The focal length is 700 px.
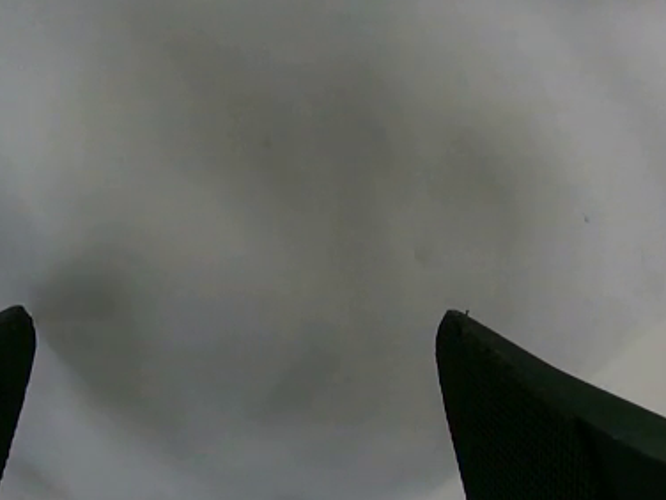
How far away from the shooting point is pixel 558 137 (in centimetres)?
16.1

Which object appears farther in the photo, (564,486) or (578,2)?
(578,2)

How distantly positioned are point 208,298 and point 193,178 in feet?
0.096

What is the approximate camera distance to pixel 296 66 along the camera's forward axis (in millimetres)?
143

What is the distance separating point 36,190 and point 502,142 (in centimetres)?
10.2

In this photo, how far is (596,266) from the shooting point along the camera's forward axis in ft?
0.583

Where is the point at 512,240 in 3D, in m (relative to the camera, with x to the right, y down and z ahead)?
(0.042, -0.002, 0.170)

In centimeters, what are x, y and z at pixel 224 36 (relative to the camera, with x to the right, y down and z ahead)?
(-2.2, -4.3, 13.7)

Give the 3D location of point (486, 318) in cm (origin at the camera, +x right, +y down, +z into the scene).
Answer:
(3.7, 1.7, 17.7)

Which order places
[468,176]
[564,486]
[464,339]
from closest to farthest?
[564,486] → [464,339] → [468,176]

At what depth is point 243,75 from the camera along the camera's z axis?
14.1 centimetres

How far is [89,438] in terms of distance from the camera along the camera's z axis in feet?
0.553

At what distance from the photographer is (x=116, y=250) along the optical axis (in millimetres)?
151

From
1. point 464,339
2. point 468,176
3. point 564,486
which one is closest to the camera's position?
point 564,486

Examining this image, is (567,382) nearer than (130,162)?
Yes

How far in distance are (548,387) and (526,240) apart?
0.073m

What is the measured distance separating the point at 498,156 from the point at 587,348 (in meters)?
0.061

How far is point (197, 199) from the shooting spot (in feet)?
0.491

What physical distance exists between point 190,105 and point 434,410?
101mm

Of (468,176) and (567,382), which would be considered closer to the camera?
(567,382)

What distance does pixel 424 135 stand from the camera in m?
0.155

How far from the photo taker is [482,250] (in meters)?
0.169

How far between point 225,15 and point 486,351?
8.1 cm
